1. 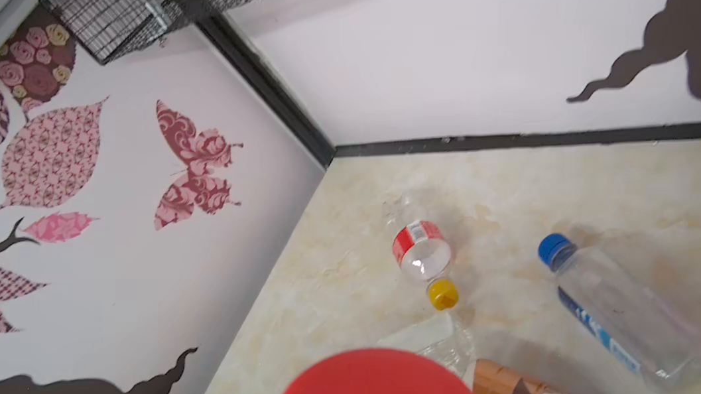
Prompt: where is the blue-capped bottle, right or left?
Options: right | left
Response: right

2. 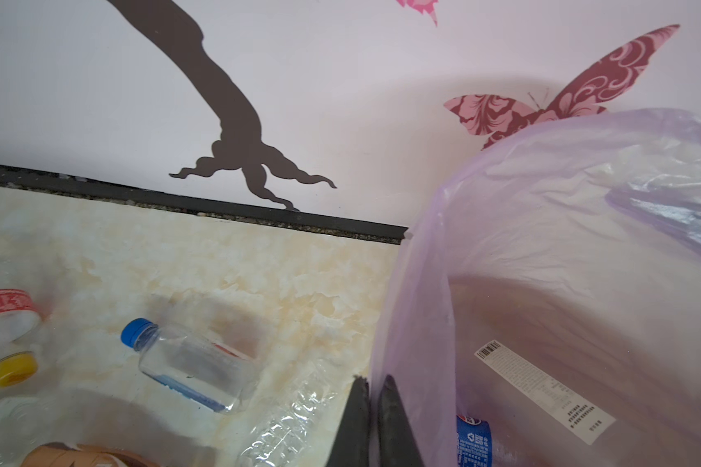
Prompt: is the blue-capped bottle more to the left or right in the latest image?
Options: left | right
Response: left

